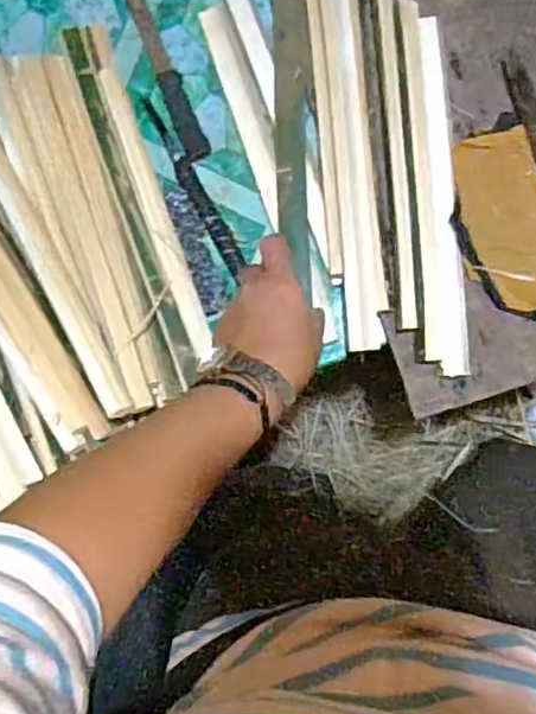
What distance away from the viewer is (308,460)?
1001 millimetres

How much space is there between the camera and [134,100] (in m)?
0.64

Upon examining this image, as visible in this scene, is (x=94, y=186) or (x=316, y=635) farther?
(x=94, y=186)

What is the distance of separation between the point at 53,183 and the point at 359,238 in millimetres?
249

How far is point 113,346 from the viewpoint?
54.2 cm

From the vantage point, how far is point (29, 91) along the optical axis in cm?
60.1

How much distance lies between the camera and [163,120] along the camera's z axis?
0.63m

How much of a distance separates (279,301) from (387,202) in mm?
142

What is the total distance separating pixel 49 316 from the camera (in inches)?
21.84

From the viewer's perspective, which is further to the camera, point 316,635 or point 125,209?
point 125,209

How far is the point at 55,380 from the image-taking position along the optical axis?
55.9 cm

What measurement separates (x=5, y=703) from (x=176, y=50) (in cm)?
54.8

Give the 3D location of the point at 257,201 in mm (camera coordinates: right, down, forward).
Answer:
(-8, -133, 616)

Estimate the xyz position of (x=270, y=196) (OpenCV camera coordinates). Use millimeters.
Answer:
(3, -134, 604)

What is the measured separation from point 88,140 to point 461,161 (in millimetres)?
300

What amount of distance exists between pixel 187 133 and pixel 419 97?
19.8 centimetres

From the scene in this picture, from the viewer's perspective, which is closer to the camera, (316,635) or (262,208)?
(316,635)

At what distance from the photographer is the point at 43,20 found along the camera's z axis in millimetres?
657

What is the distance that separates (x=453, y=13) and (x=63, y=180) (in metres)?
0.35

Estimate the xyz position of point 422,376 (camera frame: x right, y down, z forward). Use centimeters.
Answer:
(12.5, 1.6, 57.1)

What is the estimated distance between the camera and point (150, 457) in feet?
1.32
